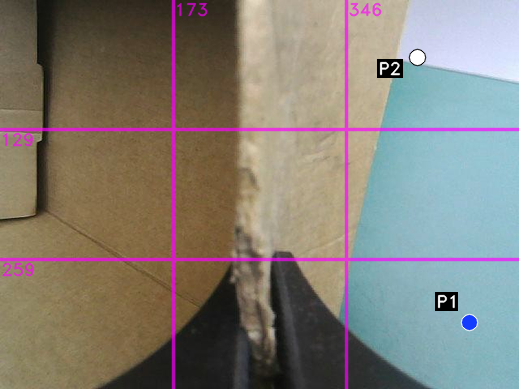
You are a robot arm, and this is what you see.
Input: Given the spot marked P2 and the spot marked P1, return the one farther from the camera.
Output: Seen from the camera, of the spot marked P2 and the spot marked P1 the further one is the spot marked P2.
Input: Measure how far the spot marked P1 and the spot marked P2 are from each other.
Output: The vector from the spot marked P1 to the spot marked P2 has a length of 37.6 cm.
